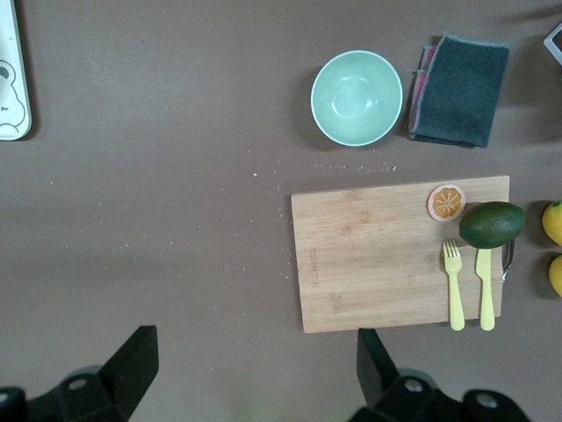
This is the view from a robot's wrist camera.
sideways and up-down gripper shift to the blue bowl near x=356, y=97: right 0.12 meters, up 0.18 meters
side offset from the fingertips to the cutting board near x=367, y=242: right 0.15 meters
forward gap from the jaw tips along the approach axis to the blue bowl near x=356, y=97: 0.34 meters
